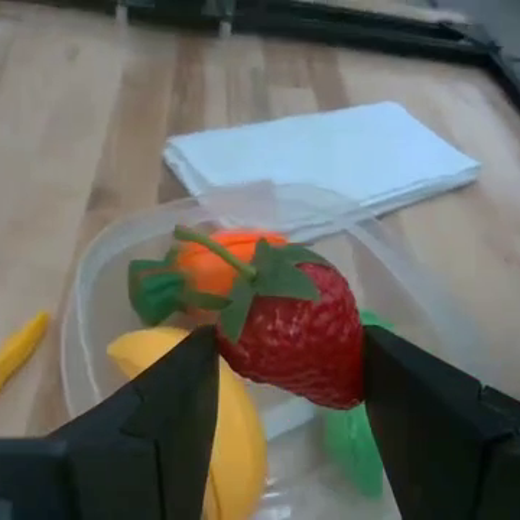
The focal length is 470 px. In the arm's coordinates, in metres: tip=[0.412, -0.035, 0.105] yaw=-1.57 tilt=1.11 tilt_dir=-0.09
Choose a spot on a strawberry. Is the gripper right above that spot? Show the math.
Strawberry: at (291, 330)
Spot straight below the gripper: (289, 345)
Gap right in the image ≈ -0.004 m
Gap up in the image ≈ -0.005 m (measured in the arm's xy plane; from this camera angle, the point appears above the landing spot)
Image right, in the arm's axes = (cos(yaw), sin(yaw)) = (cos(-1.57), sin(-1.57)) = (0.001, -1.000)
Image up, in the arm's axes = (-sin(yaw), cos(yaw)) = (1.000, 0.001)
Move = gap right × image right + gap up × image up = -0.004 × (0.001, -1.000) + (-0.005) × (1.000, 0.001) = (-0.005, 0.004) m
New position = tip + move = (0.412, -0.035) + (-0.005, 0.004) = (0.407, -0.031) m
Distance to move = √((-0.005)² + 0.004²) = 0.006 m
Lined up (within 0.02 m)? 0.006 < 0.02, so yes
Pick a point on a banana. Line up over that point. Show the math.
Banana: at (139, 347)
Spot straight below the gripper: (289, 345)
Gap right in the image ≈ -0.041 m
Gap up in the image ≈ 0.049 m
Image right, in the arm's axes = (cos(yaw), sin(yaw)) = (cos(-1.57), sin(-1.57)) = (0.001, -1.000)
Image up, in the arm's axes = (-sin(yaw), cos(yaw)) = (1.000, 0.001)
Move = gap right × image right + gap up × image up = -0.041 × (0.001, -1.000) + 0.049 × (1.000, 0.001) = (0.049, 0.041) m
New position = tip + move = (0.412, -0.035) + (0.049, 0.041) = (0.461, 0.006) m
Distance to move = √(0.049² + 0.041²) = 0.064 m
Lined up before the move (within 0.02 m)? 0.064 ≥ 0.02, so no
